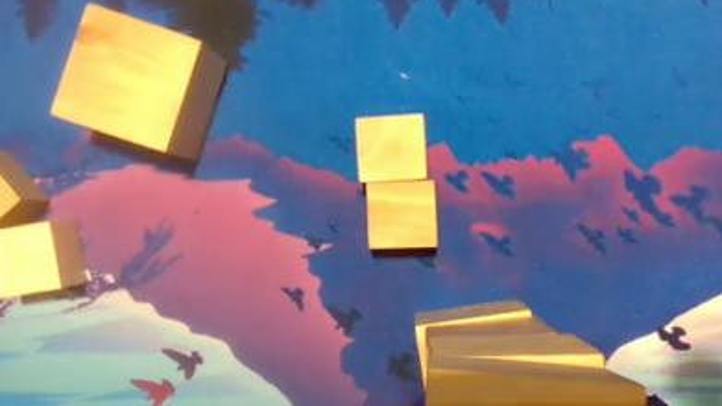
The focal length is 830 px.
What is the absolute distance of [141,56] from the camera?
350mm

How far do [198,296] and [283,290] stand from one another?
0.132 feet

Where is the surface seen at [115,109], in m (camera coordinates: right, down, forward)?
(-0.102, -0.039, 0.350)

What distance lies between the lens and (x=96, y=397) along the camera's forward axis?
39.8 cm

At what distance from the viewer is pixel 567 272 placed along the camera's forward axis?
38.7 centimetres

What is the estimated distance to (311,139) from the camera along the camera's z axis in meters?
0.39

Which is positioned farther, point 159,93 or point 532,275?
point 532,275

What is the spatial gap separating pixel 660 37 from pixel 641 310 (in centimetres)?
12.7

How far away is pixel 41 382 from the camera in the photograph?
1.309ft

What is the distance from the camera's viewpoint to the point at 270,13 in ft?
1.30

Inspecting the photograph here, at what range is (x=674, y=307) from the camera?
0.39 meters

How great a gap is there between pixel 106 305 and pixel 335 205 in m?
0.12

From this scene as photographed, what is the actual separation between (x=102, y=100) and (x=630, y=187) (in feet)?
0.78

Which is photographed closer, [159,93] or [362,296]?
[159,93]

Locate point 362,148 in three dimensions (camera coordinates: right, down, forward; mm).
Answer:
(1, -24, 365)

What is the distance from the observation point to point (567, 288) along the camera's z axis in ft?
1.27

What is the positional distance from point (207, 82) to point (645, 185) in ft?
0.68

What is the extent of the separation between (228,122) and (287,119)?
28 mm

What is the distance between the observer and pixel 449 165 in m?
0.39

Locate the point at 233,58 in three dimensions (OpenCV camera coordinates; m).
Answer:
(-0.060, -0.068, 0.397)
